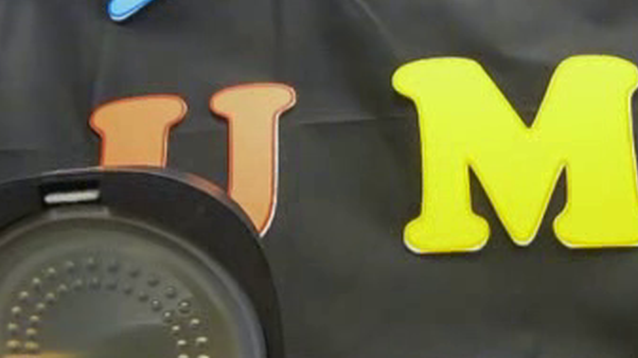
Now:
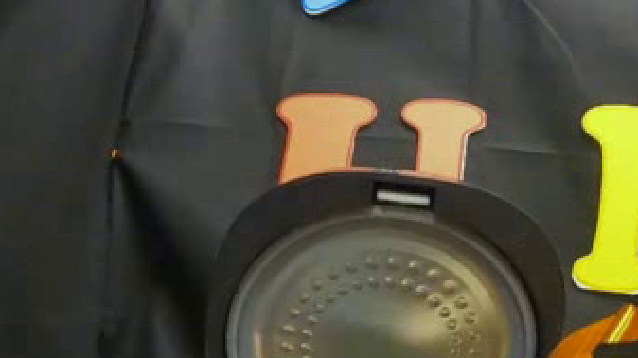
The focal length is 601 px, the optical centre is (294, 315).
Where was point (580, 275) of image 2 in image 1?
[409, 240]
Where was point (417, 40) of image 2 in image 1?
[221, 28]
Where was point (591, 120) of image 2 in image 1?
[402, 78]
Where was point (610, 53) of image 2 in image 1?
[417, 8]
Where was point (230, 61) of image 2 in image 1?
[43, 80]
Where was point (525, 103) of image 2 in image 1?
[334, 73]
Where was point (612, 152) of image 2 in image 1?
[427, 107]
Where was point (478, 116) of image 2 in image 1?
[286, 94]
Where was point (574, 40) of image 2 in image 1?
[378, 1]
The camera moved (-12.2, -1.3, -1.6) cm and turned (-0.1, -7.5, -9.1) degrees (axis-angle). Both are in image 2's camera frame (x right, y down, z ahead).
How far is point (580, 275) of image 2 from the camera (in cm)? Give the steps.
Match in image 1: (409, 240)
Lens distortion: too large to triangulate
Depth ≈ 75.0 cm
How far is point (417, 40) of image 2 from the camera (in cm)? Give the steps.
Match in image 1: (221, 28)
Lens distortion: too large to triangulate
Depth ≈ 83.7 cm
